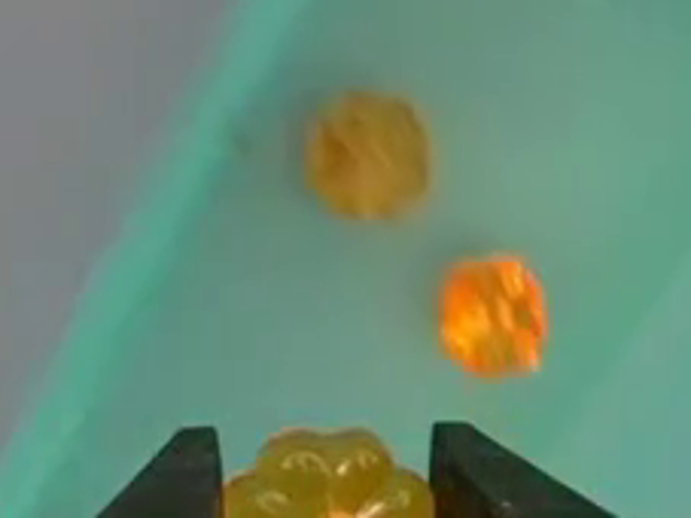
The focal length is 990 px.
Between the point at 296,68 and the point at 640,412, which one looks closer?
the point at 296,68

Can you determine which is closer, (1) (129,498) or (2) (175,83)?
(1) (129,498)

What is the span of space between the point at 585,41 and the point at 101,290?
0.340 feet

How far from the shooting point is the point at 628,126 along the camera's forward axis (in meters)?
0.20

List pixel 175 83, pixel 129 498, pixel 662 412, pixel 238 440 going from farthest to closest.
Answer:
1. pixel 662 412
2. pixel 238 440
3. pixel 175 83
4. pixel 129 498

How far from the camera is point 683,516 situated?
0.700ft

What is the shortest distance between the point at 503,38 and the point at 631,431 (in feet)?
0.29

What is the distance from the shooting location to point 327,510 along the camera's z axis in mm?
97

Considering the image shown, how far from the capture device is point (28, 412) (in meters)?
0.18

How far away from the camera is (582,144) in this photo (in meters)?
0.20

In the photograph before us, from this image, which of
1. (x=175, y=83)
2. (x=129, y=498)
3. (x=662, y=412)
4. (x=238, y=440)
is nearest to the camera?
(x=129, y=498)

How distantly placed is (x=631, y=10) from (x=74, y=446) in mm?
136

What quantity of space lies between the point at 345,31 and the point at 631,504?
0.12 meters

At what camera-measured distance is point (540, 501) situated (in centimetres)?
8.5

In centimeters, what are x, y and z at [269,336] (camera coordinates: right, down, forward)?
(-1.5, 1.5, 19.4)

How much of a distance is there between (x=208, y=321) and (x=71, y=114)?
1.85 inches

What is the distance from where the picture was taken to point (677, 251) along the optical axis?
0.704ft

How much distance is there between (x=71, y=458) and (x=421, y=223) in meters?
0.08

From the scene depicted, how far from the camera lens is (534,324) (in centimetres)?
19.8

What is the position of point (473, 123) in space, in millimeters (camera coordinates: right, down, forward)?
(24, -26, 195)

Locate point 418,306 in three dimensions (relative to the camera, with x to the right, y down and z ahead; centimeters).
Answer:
(1.4, 1.0, 20.2)

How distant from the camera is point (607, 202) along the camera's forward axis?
20.8 centimetres
